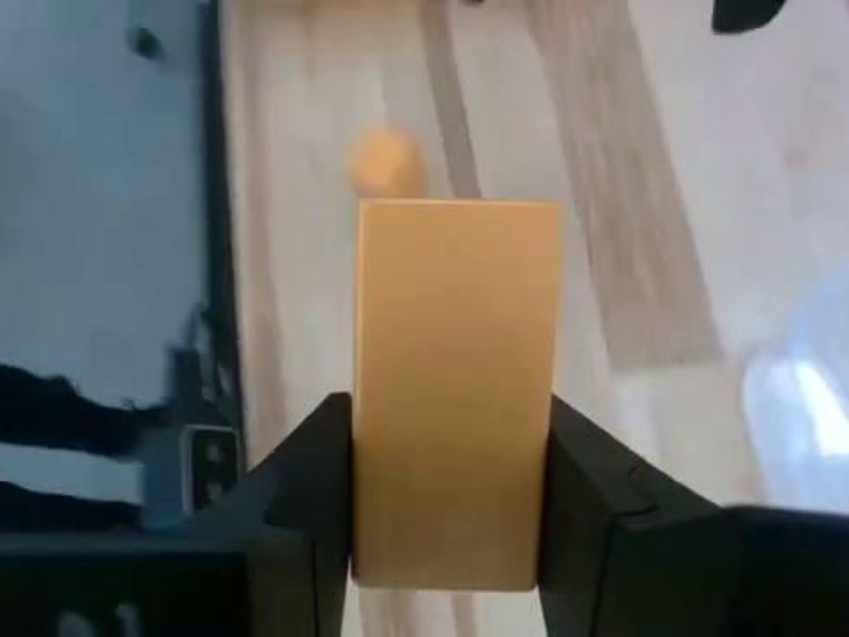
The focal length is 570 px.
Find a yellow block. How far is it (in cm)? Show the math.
Pixel: (455, 383)
Opposite edges: (450, 589), (459, 203)
Apparent span = sqrt((459 - 450)^2 + (589 - 203)^2) = 386 px
Real span: about 6.2 cm
Depth = focal length * real span / apparent span = 570 * 6.2 / 386 = 9.2 cm
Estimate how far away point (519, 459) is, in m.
0.083
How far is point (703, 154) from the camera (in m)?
0.269
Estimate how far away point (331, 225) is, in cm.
32.4
